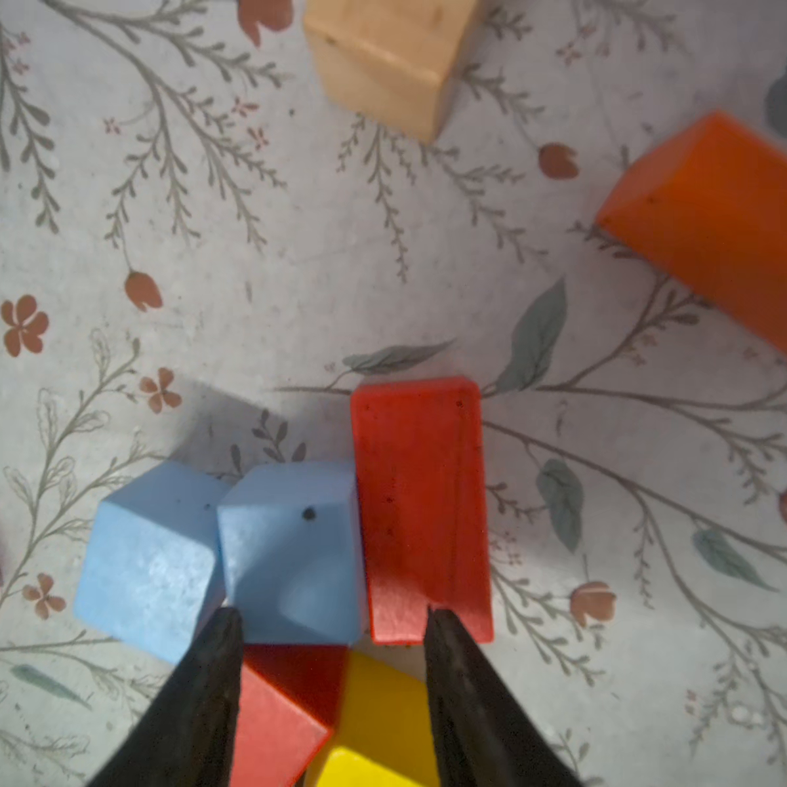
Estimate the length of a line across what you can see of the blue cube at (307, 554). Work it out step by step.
Real size ≈ 3.1 cm
Edges: (222, 562), (362, 550)
Apparent size = √((362 − 222)² + (562 − 550)²) = 141 px
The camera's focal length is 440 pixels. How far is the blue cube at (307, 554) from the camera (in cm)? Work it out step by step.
Distance = focal length × real size / apparent size = 440 × 3.1 / 141 = 9.7 cm
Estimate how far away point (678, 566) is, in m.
0.112
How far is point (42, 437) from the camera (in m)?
0.133
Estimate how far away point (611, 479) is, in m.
0.112
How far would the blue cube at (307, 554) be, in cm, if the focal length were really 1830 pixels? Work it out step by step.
Distance = focal length × real size / apparent size = 1830 × 3.1 / 141 = 40.2 cm
